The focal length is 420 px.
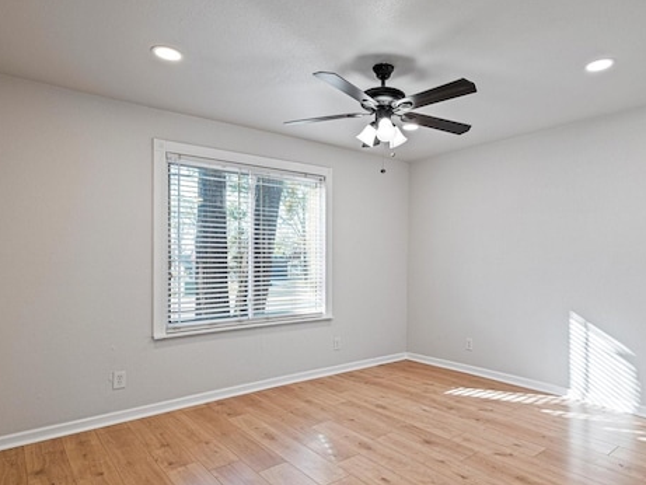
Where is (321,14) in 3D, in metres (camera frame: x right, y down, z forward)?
(0.00, -1.18, 2.26)

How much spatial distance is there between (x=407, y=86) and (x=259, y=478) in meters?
2.77

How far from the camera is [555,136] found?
3834mm

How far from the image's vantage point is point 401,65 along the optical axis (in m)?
2.74

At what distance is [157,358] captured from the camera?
367 centimetres

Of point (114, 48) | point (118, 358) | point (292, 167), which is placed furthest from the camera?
point (292, 167)

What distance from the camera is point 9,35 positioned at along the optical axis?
8.70 ft

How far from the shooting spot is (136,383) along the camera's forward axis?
355 centimetres

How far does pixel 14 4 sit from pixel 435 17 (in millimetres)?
2109

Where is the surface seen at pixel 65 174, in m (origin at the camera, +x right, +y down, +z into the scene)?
(-1.86, -0.49, 3.35)

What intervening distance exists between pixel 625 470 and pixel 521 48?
2617 mm

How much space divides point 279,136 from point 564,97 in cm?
260

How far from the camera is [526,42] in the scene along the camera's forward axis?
239 centimetres

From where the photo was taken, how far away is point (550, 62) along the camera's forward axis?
2597 mm

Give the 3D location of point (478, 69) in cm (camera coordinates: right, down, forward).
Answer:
(104, -115, 275)

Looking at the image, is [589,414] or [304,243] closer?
[589,414]

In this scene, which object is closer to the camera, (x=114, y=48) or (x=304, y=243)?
(x=114, y=48)

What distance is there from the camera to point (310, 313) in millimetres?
4537

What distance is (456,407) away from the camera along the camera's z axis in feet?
11.4

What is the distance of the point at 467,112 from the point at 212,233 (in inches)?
98.2

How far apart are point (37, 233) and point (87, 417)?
1396mm

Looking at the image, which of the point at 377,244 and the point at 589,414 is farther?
the point at 377,244

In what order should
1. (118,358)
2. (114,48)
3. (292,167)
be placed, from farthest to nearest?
(292,167), (118,358), (114,48)
